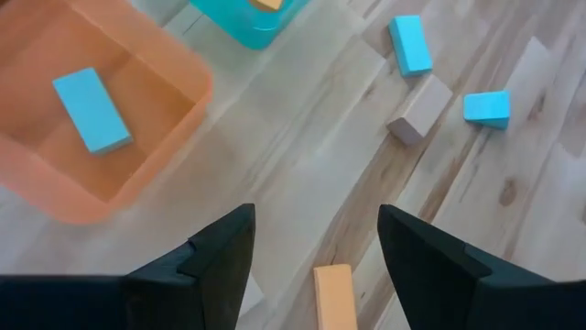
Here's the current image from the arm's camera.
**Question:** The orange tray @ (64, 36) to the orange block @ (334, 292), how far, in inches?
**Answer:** Roughly 11.9 in.

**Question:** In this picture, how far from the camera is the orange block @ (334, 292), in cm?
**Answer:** Roughly 24.5 cm.

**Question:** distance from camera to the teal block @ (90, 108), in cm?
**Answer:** Roughly 21.8 cm.

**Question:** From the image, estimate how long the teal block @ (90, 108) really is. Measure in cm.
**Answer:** Roughly 6.3 cm.

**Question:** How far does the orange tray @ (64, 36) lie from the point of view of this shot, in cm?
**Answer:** Roughly 23.6 cm.

